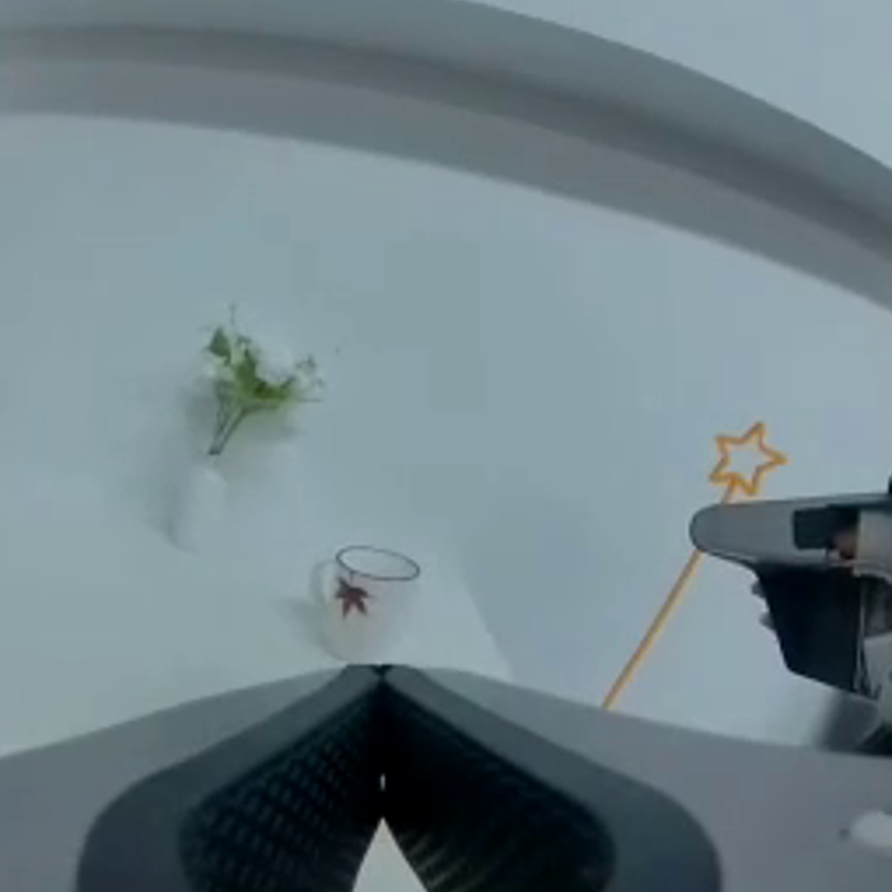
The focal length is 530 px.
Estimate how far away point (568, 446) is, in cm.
71.5
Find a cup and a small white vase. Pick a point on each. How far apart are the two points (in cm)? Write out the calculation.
Cup: at (362, 592), depth ≈ 44.1 cm
Small white vase: at (201, 519), depth ≈ 62.8 cm
Gap across the image ≈ 20.6 cm
Depth gap = 62.8 - 44.1 = 18.7 cm
Distance = √(gap across the image² + depth gap²) = √(20.6² + 18.7²) = 27.8 cm
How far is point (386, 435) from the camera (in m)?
0.701
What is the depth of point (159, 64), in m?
0.643
